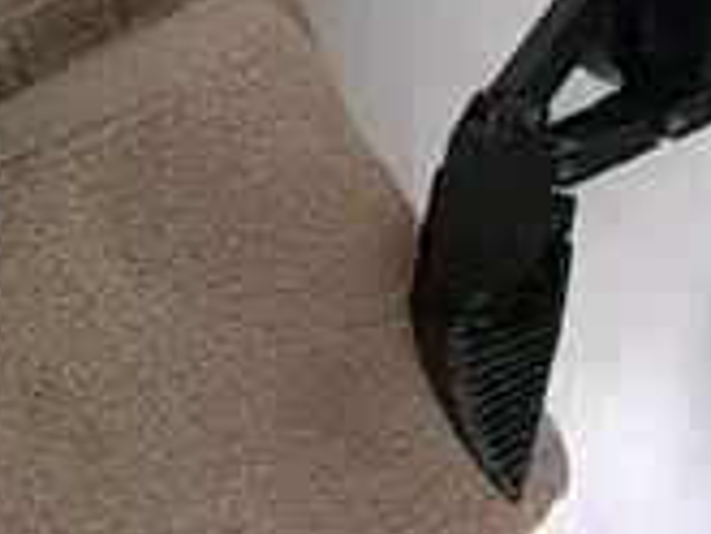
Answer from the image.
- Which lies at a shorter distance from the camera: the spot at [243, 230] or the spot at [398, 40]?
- the spot at [243, 230]
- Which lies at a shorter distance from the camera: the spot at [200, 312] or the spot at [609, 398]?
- the spot at [200, 312]
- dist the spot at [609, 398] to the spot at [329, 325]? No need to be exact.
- 170 mm
